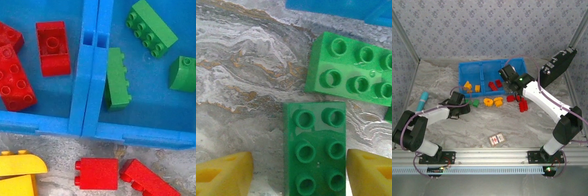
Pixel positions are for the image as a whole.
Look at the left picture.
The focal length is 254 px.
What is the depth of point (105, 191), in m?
0.285
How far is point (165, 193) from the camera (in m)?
0.264
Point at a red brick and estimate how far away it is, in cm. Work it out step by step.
Pixel: (96, 174)
Edge pixels: (96, 158), (96, 189)
Size in the image = 189 - 158 = 31 px
Physical size ≈ 3.2 cm
Distance from the camera = focal length × physical size / size in the image = 254 × 3.2 / 31 = 26.2 cm
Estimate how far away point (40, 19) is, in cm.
29.8
